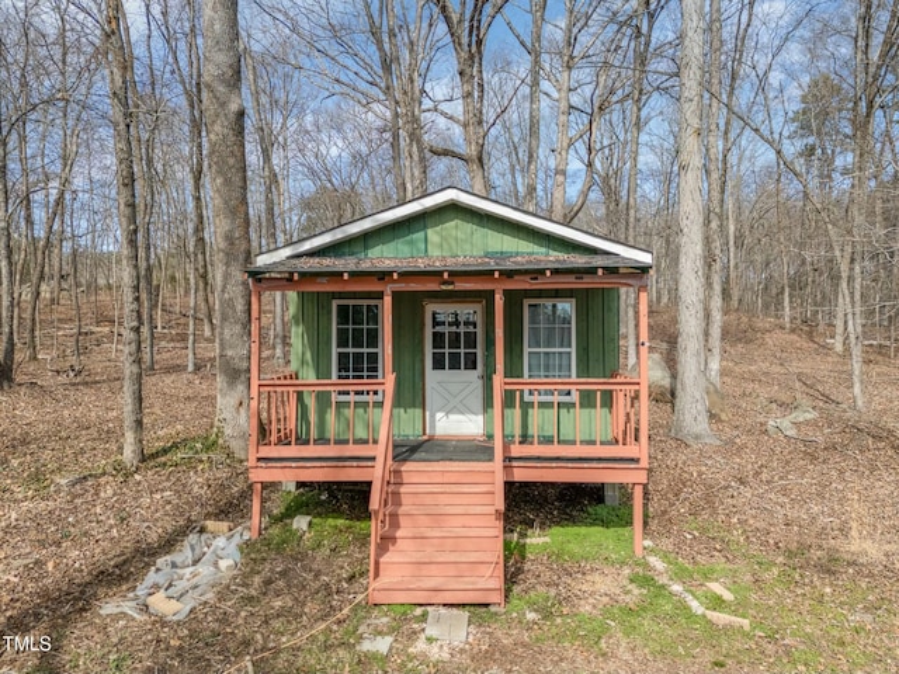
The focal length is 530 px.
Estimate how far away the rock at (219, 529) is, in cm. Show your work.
Edge pixels: (201, 525), (234, 528)
Physical size ≈ 40.8 cm
Size in pixels = √((234 - 201)² + (528 - 525)²) = 33 px
Distance = focal length × physical size / size in pixels = 530 × 40.8 / 33 = 655.3 cm
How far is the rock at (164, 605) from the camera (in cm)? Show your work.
Edge pixels: (147, 597), (178, 614)
Physical size ≈ 32.1 cm
Size in pixels = √((178 - 147)² + (614 - 597)²) = 35 px
Distance = focal length × physical size / size in pixels = 530 × 32.1 / 35 = 486.1 cm
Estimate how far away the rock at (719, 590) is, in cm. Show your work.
Edge pixels: (707, 582), (733, 600)
Physical size ≈ 32.0 cm
Size in pixels = √((733 - 707)² + (600 - 582)²) = 32 px
Distance = focal length × physical size / size in pixels = 530 × 32.0 / 32 = 530.0 cm
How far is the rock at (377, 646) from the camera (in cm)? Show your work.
Edge pixels: (359, 641), (391, 646)
Physical size ≈ 27.3 cm
Size in pixels = √((391 - 359)² + (646 - 641)²) = 32 px
Distance = focal length × physical size / size in pixels = 530 × 27.3 / 32 = 452.2 cm
